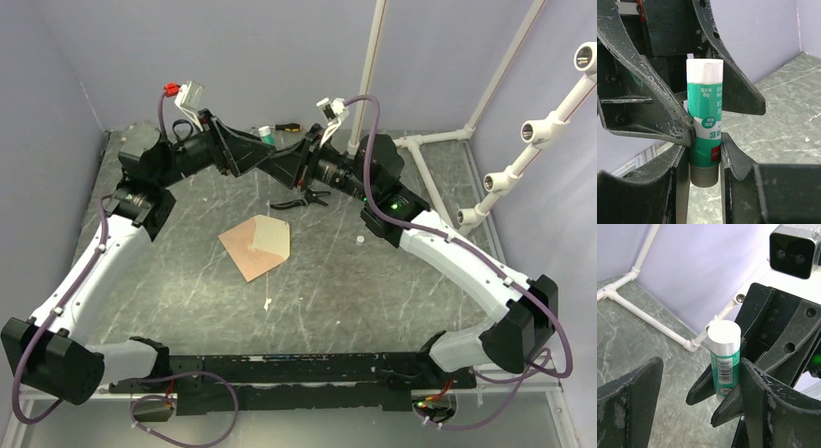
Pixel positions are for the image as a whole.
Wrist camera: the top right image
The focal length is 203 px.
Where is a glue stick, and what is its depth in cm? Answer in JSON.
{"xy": [705, 116], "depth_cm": 10.9}
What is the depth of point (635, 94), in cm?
13.8
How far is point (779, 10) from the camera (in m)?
0.710
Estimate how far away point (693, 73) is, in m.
0.104
